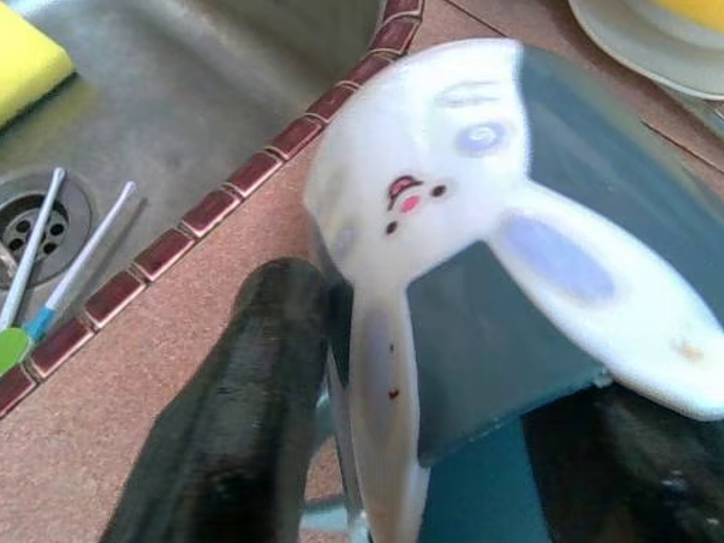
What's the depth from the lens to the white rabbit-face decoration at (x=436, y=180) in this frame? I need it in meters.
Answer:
0.092
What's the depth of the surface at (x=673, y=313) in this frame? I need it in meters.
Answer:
0.064
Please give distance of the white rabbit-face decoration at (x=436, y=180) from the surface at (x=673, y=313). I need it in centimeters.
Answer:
4.1
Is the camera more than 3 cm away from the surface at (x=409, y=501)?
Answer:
Yes.
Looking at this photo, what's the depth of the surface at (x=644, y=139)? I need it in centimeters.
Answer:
8.7
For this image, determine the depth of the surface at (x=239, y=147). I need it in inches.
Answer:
14.5
